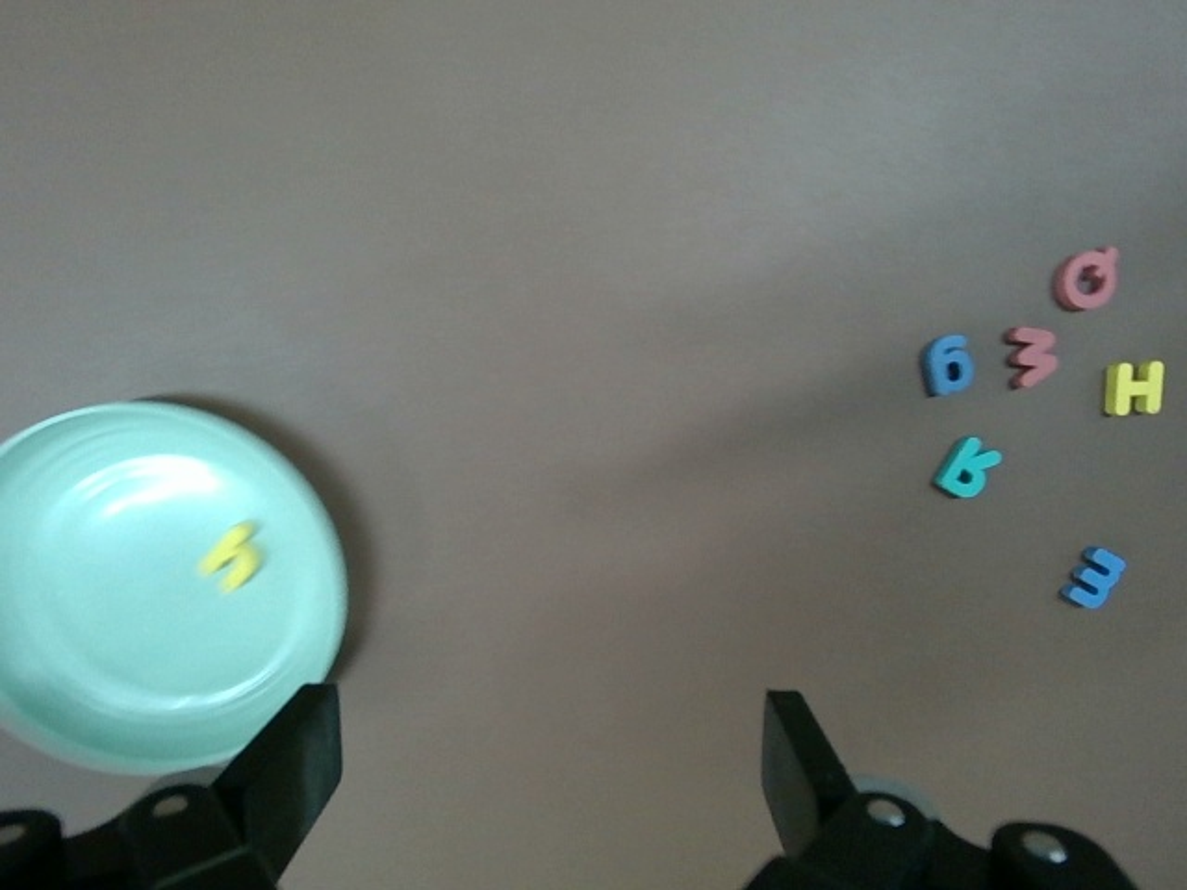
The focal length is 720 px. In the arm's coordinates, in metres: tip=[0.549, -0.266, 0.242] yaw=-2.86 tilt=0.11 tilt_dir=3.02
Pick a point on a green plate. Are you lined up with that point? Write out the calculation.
Green plate: pixel (112, 631)
Going straight down, the gripper lands at: (538, 506)
Error right in the picture ≈ -0.237 m
Error up in the picture ≈ -0.060 m
Picture right, in the arm's axes = (cos(yaw), sin(yaw)) = (cos(-2.86), sin(-2.86)) = (-0.961, -0.278)
Picture up, in the arm's axes = (-sin(yaw), cos(yaw)) = (0.278, -0.961)
Move = error right × picture right + error up × picture up = -0.237 × (-0.961, -0.278) + (-0.060) × (0.278, -0.961) = (0.211, 0.124) m
Goal = tip + move = (0.549, -0.266) + (0.211, 0.124) = (0.760, -0.142) m
Length of the move = √(0.211² + 0.124²) = 0.245 m
Lined up (within 0.02 m)? 0.245 ≥ 0.02, so no
